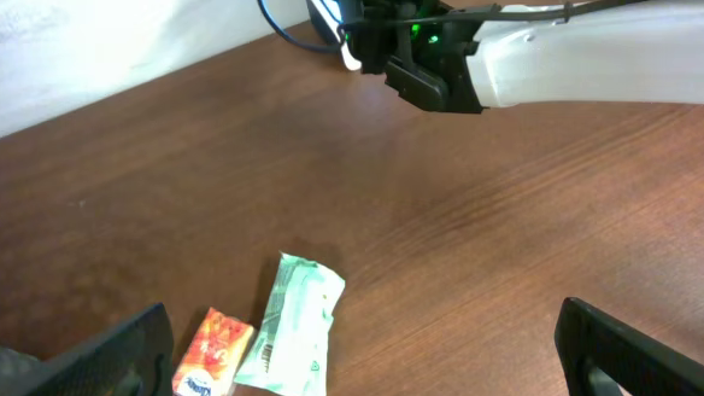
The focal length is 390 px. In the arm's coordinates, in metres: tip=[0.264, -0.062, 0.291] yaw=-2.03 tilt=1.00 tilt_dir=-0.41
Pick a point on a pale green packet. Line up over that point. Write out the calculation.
Pale green packet: at (283, 368)
Where the gripper would land: (387, 394)
Offset right in the picture ≈ -0.089 m
Offset up in the picture ≈ 0.017 m
Picture right, in the arm's axes = (cos(yaw), sin(yaw)) = (cos(-2.03), sin(-2.03)) = (-0.443, -0.896)
Picture up, in the arm's axes = (-sin(yaw), cos(yaw)) = (0.896, -0.443)
Move = offset right * picture right + offset up * picture up = -0.089 * (-0.443, -0.896) + 0.017 * (0.896, -0.443) = (0.055, 0.072) m
New position = tip + move = (0.264, -0.062) + (0.055, 0.072) = (0.319, 0.010) m
Distance to move = sqrt(0.055^2 + 0.072^2) = 0.091 m
Lined up before moving (within 0.02 m)? 0.091 >= 0.02, so no
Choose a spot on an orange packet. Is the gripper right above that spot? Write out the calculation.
Orange packet: at (203, 378)
Where the gripper would land: (387, 394)
Offset right in the picture ≈ -0.160 m
Offset up in the picture ≈ 0.010 m
Picture right, in the arm's axes = (cos(yaw), sin(yaw)) = (cos(-2.03), sin(-2.03)) = (-0.443, -0.896)
Picture up, in the arm's axes = (-sin(yaw), cos(yaw)) = (0.896, -0.443)
Move = offset right * picture right + offset up * picture up = -0.160 * (-0.443, -0.896) + 0.010 * (0.896, -0.443) = (0.080, 0.139) m
New position = tip + move = (0.264, -0.062) + (0.080, 0.139) = (0.344, 0.077) m
Distance to move = sqrt(0.080^2 + 0.139^2) = 0.160 m
Lined up (within 0.02 m)? 0.160 >= 0.02, so no
